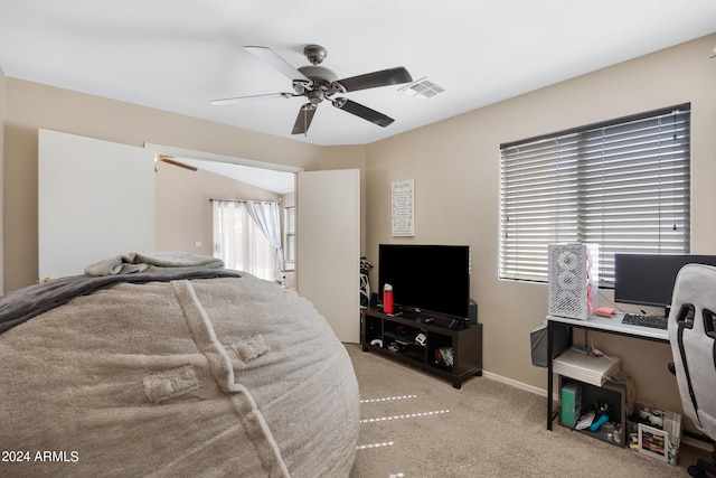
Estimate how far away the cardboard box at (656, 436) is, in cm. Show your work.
Edge pixels: (659, 409), (659, 460)
Real size ≈ 28.9 cm
Apparent size = 460 - 409 = 51 px
Focal length ≈ 320 px
Distance = focal length · real size / apparent size = 320 · 28.9 / 51 = 181.3 cm
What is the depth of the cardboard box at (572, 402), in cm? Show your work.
Edge pixels: (570, 382), (570, 428)
Real size ≈ 30.8 cm
Apparent size = 428 - 382 = 46 px
Distance = focal length · real size / apparent size = 320 · 30.8 / 46 = 214.3 cm
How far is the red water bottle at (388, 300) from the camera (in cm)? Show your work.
Edge pixels: (388, 283), (388, 314)
Real size ≈ 32.9 cm
Apparent size = 314 - 283 = 31 px
Distance = focal length · real size / apparent size = 320 · 32.9 / 31 = 339.6 cm
